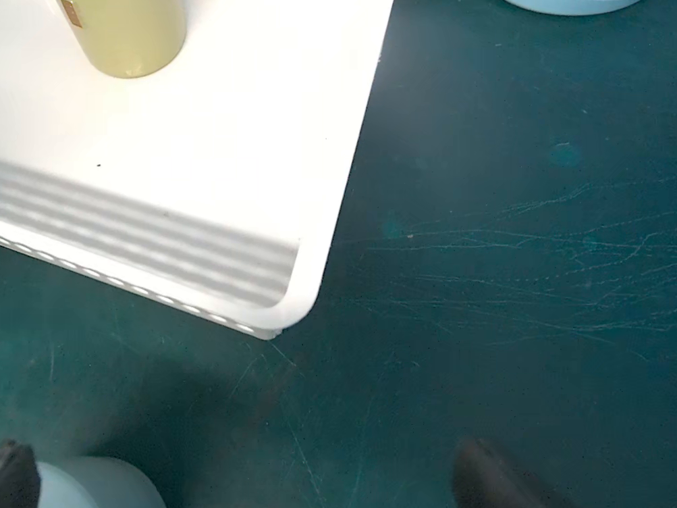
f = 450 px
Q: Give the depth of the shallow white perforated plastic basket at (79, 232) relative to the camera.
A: 257mm.
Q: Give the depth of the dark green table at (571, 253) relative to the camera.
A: 302mm.
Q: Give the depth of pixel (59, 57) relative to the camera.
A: 298mm.
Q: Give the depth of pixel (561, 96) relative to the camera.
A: 343mm.
